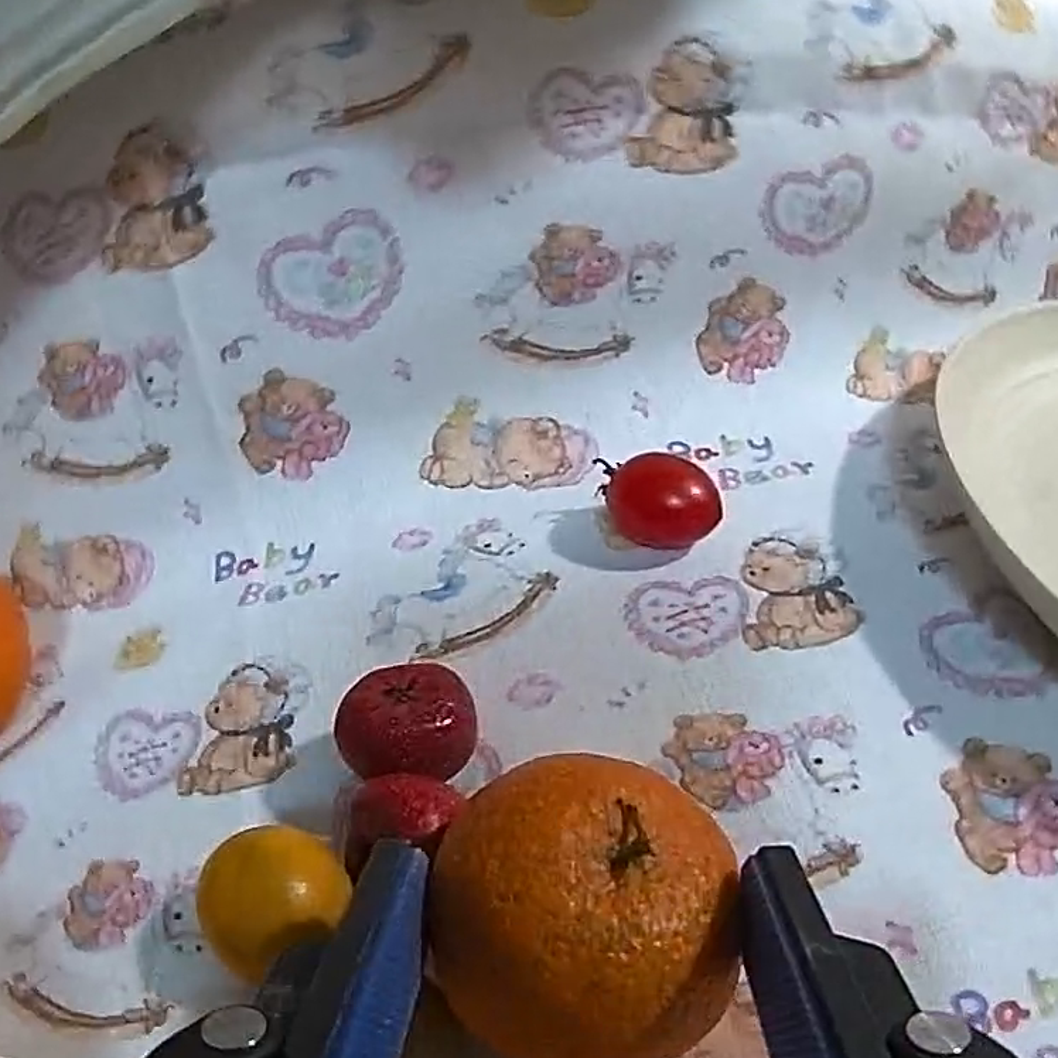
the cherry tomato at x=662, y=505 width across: 2.7 centimetres
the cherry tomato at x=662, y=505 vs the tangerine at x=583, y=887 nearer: The tangerine
